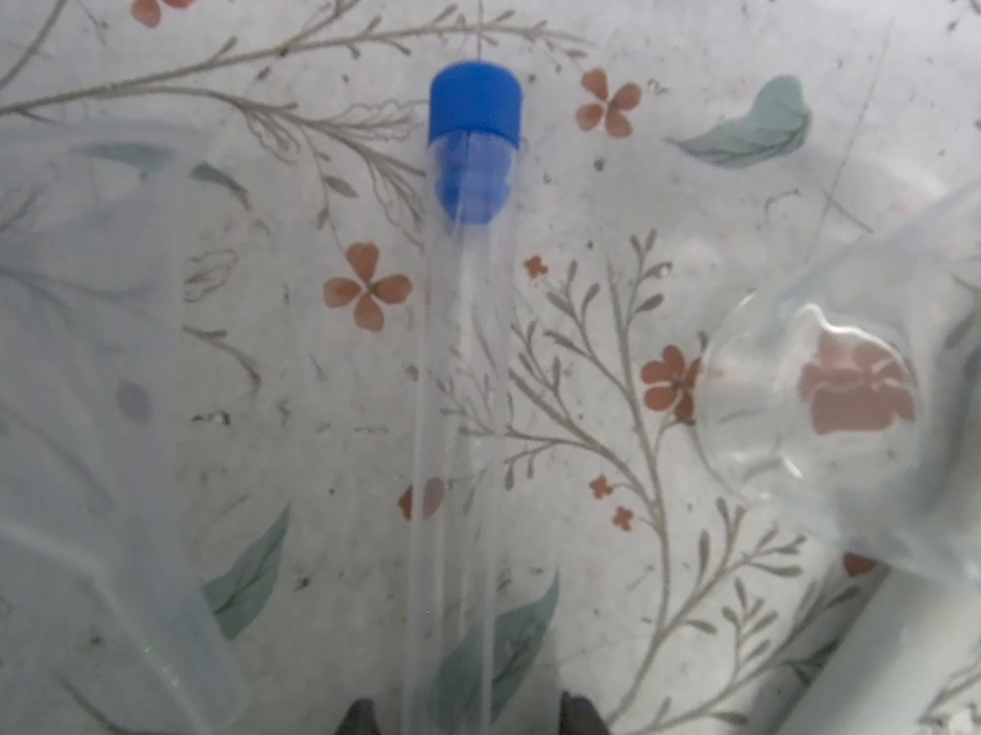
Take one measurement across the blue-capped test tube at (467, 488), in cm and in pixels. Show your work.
Actual size ~ 1.6 cm
Edge pixels: (412, 486), (502, 490)
Apparent size = sqrt((502 - 412)**2 + (490 - 486)**2) = 90 px
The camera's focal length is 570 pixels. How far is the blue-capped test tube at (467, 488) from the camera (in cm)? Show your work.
Distance from the camera = focal length * actual size / apparent size = 570 * 1.6 / 90 = 10.1 cm
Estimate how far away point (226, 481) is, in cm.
9.8
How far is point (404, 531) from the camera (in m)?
0.10
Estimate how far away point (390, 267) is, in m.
0.10
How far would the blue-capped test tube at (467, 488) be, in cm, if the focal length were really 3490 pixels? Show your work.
Distance from the camera = focal length * actual size / apparent size = 3490 * 1.6 / 90 = 62.0 cm
